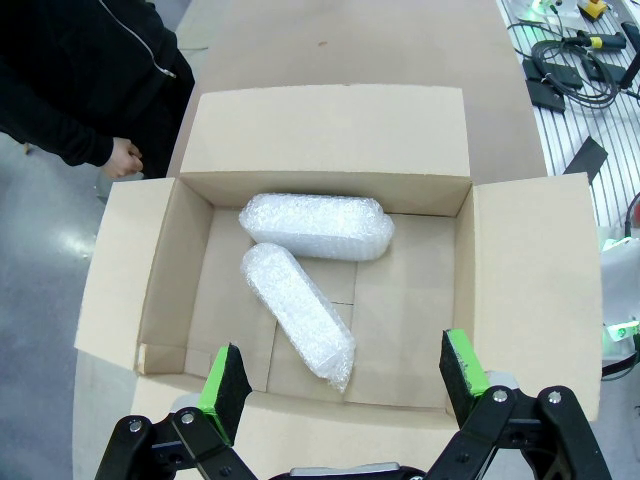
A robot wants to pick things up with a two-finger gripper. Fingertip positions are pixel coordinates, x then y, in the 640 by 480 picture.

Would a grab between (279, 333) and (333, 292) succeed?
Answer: Yes

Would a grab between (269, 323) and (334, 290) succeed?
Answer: Yes

